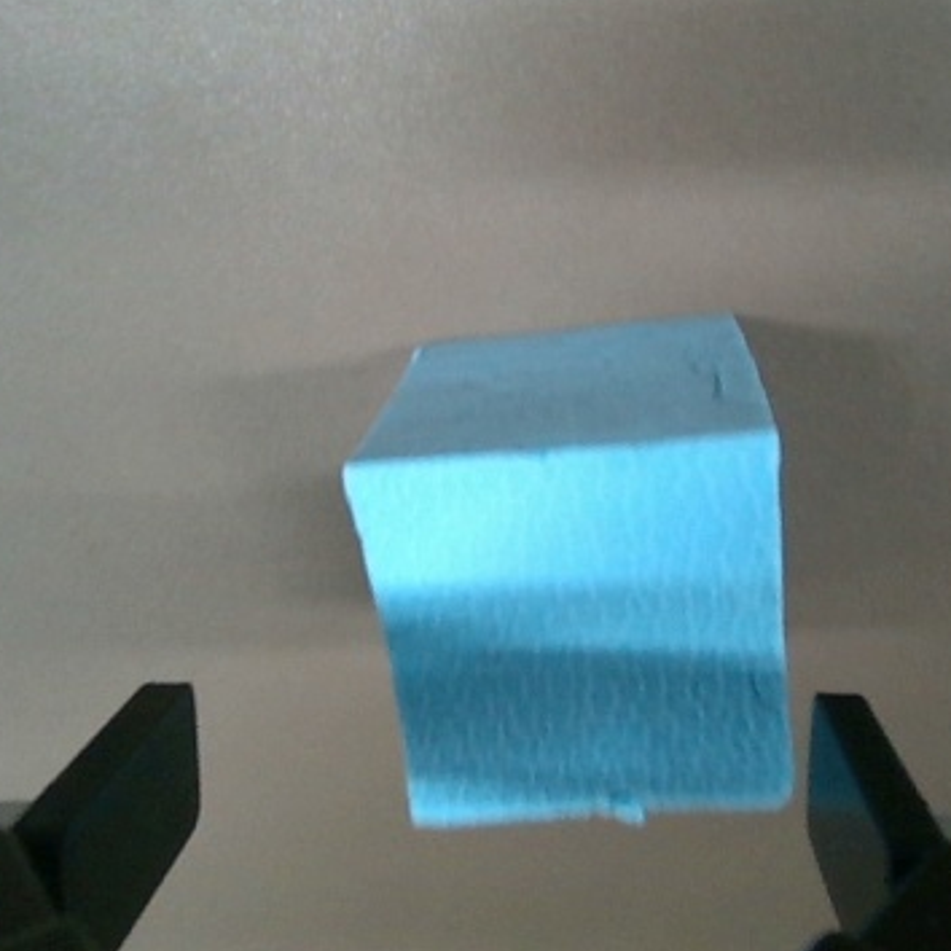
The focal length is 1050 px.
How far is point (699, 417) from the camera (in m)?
0.14
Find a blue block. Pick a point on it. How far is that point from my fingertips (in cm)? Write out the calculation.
Where the fingertips would meet: pixel (504, 754), depth ≈ 16.4 cm
Blue block: pixel (565, 498), depth ≈ 13.5 cm
Forward = object depth − fingertip depth = 13.5 − 16.4 = -2.9 cm
Right of the fingertips ≈ 1.0 cm
Down from the fingertips ≈ -4.4 cm
Total distance = √(forward² + right² + down²) = √((-2.9)² + 1.0² + (-4.4)²) = 5.4 cm
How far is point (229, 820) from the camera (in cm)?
22.4
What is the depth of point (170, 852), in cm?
14.4
